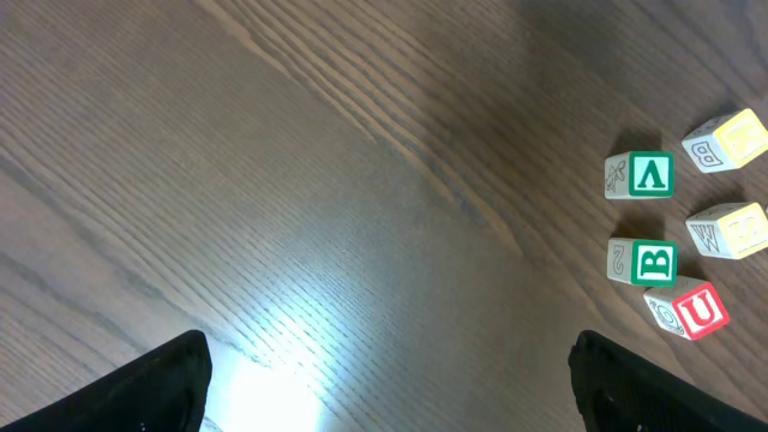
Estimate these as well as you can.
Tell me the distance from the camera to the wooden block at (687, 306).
The depth is 25.7cm.
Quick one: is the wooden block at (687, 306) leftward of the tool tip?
No
